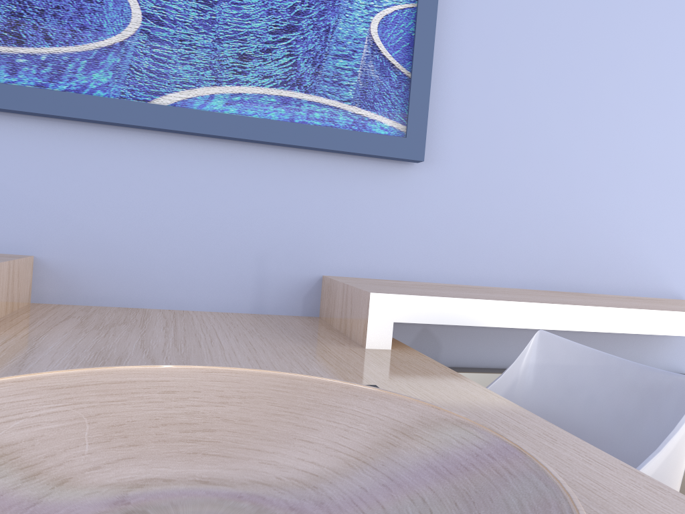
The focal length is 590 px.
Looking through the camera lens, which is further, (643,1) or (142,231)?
(643,1)

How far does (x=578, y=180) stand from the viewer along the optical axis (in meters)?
1.93

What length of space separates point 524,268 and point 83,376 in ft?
5.11

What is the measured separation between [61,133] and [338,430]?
1301mm

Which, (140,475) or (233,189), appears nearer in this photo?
(140,475)

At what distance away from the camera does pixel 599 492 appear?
23.5 inches

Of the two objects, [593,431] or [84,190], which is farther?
[84,190]

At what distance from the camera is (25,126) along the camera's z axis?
151cm

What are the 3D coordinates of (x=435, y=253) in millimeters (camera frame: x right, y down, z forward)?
(285, -11, 1813)

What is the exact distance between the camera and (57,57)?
1.45 meters

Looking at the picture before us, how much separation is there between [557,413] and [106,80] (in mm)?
1309

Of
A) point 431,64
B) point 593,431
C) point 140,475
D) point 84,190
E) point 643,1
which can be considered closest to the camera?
point 140,475

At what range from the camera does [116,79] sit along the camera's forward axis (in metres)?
1.49

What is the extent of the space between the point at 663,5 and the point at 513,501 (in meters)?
2.10

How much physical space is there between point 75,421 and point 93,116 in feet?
3.76

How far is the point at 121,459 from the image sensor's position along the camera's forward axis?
1.65 feet

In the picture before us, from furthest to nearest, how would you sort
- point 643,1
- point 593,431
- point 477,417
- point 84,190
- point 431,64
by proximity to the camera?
1. point 643,1
2. point 431,64
3. point 84,190
4. point 593,431
5. point 477,417

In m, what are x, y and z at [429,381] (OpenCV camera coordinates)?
(0.15, 0.21, 1.03)

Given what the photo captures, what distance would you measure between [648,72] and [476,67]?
63 cm

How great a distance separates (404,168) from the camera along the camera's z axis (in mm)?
1773

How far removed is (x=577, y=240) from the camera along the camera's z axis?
194 centimetres

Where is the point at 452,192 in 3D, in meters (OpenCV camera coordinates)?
(0.34, -0.20, 1.82)

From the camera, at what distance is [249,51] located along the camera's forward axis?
5.16ft
